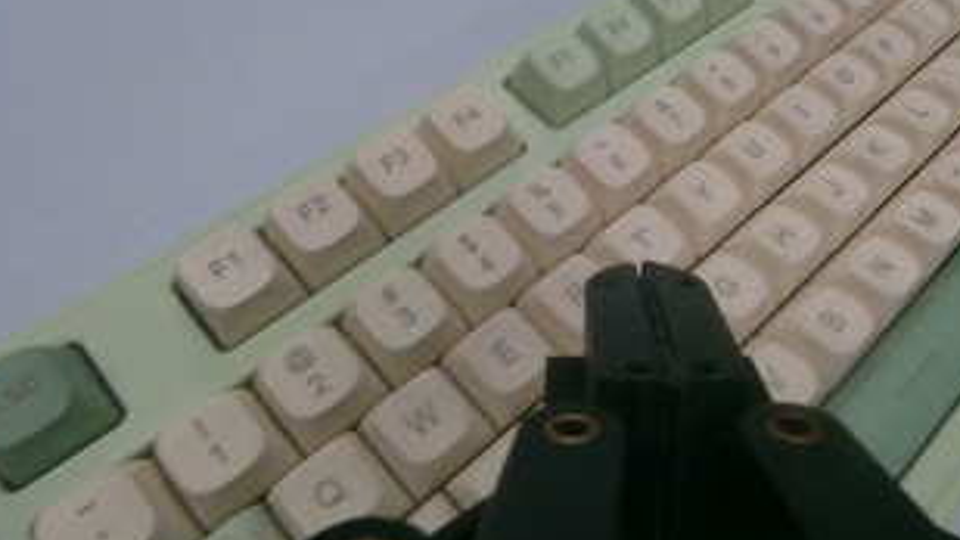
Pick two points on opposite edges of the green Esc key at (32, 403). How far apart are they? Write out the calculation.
Real size ~ 1.9 cm
Edges: (2, 358), (66, 453)
Size in pixels = sqrt((66 - 2)**2 + (453 - 358)**2) = 115 px
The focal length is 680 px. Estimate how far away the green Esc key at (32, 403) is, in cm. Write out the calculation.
Distance from the camera = focal length * real size / size in pixels = 680 * 1.9 / 115 = 11.2 cm
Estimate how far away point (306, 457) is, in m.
0.118
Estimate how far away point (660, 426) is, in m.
0.075
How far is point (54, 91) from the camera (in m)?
0.198
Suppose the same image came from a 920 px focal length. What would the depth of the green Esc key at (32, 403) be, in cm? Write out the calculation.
Distance from the camera = focal length * real size / size in pixels = 920 * 1.9 / 115 = 15.2 cm
